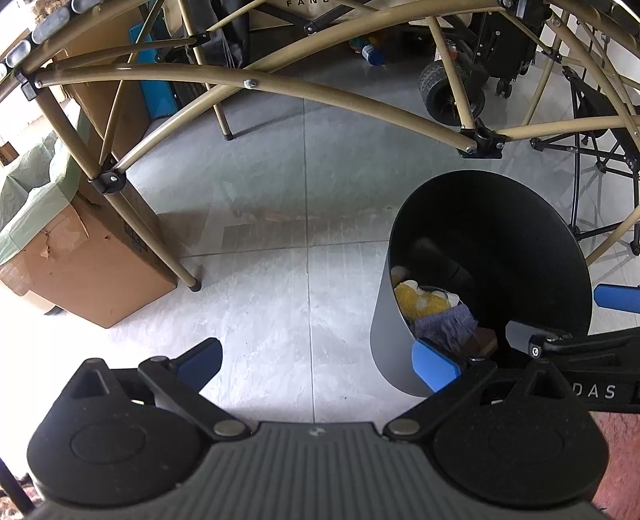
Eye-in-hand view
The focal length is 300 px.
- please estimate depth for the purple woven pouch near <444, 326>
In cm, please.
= 38.4
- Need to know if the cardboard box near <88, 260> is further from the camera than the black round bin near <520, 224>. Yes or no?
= yes
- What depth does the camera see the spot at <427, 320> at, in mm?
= 390
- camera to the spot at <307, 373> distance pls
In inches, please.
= 18.3
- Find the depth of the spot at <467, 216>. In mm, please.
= 329
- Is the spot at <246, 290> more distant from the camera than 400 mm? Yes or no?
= yes
